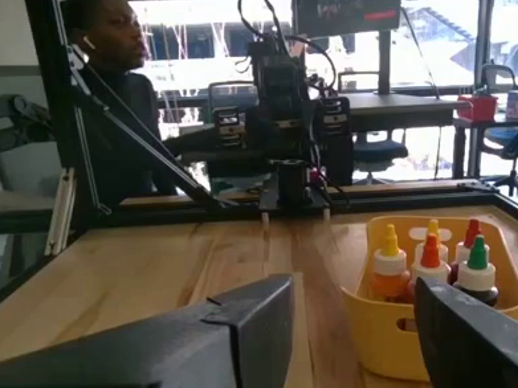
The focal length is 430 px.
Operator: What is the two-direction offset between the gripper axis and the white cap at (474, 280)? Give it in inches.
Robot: Go 4.2 inches right and 3.9 inches down.
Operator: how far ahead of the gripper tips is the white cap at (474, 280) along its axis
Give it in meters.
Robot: 0.194 meters ahead.
